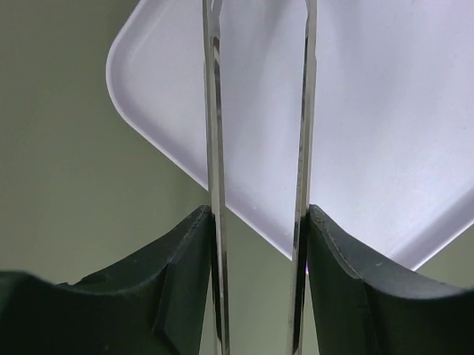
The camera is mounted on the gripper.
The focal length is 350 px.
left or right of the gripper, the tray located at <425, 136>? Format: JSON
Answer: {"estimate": "right"}
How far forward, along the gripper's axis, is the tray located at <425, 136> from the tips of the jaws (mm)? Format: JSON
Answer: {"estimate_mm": 60}
